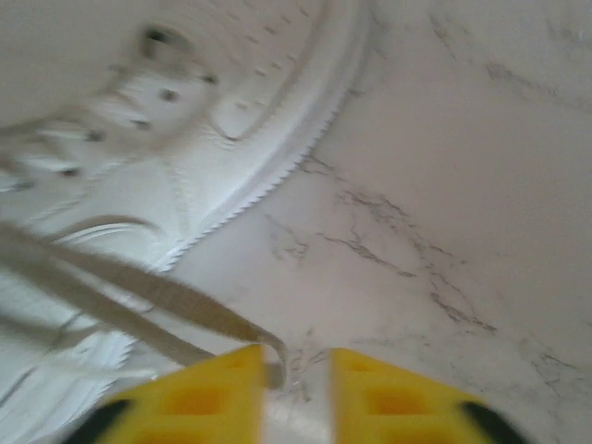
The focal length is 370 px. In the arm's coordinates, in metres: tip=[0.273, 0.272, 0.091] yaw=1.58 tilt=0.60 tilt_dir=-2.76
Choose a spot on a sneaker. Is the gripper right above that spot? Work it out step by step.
Sneaker: at (154, 116)
Spot straight below the gripper: (339, 323)
Offset right in the picture ≈ -0.048 m
Offset up in the picture ≈ 0.073 m
Picture right, in the arm's axes = (cos(yaw), sin(yaw)) = (cos(1.58), sin(1.58)) = (-0.009, 1.000)
Picture up, in the arm's axes = (-sin(yaw), cos(yaw)) = (-1.000, -0.009)
Move = offset right · picture right + offset up · picture up = -0.048 · (-0.009, 1.000) + 0.073 · (-1.000, -0.009) = (-0.073, -0.049) m
Goal = tip + move = (0.273, 0.272) + (-0.073, -0.049) = (0.200, 0.223) m
Distance to move = √((-0.073)² + (-0.049)²) = 0.088 m
Lined up (within 0.02 m)? 0.088 ≥ 0.02, so no
